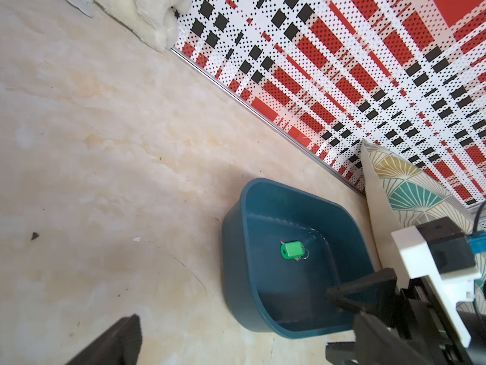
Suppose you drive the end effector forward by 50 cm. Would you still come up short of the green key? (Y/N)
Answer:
N.
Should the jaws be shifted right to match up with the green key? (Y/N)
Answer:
Y.
